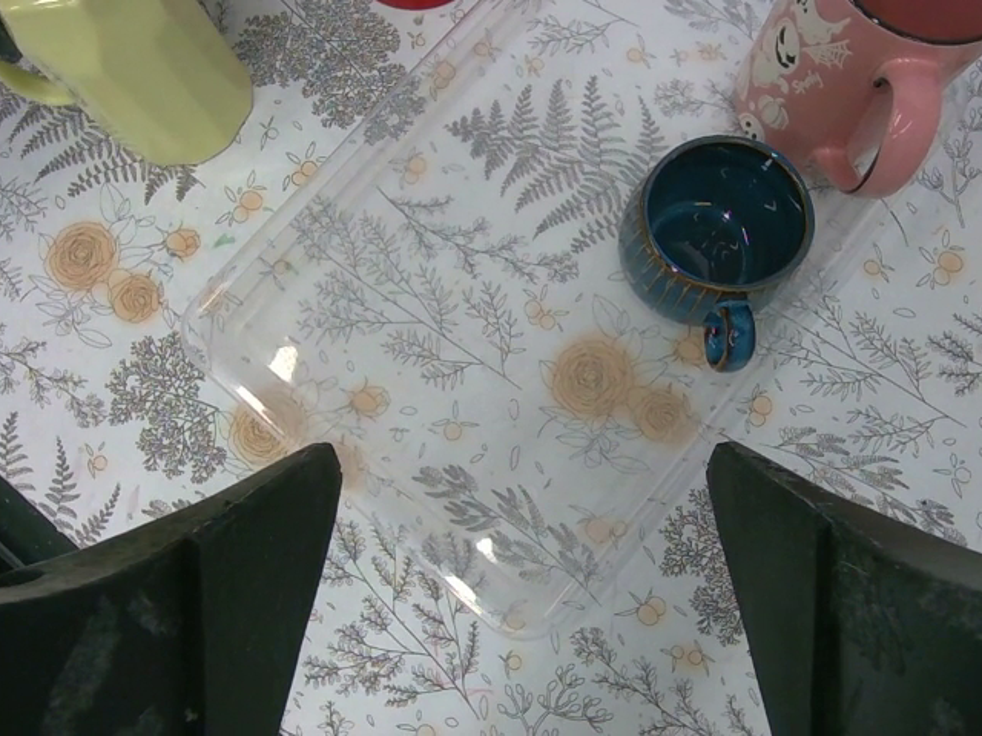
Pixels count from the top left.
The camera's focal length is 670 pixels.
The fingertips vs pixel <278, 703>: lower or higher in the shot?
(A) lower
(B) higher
B

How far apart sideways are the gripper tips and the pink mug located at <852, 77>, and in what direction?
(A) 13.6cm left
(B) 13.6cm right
B

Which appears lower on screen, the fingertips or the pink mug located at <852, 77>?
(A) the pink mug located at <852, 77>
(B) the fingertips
B

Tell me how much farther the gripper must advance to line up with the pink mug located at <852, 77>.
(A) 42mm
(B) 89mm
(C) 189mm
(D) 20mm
C

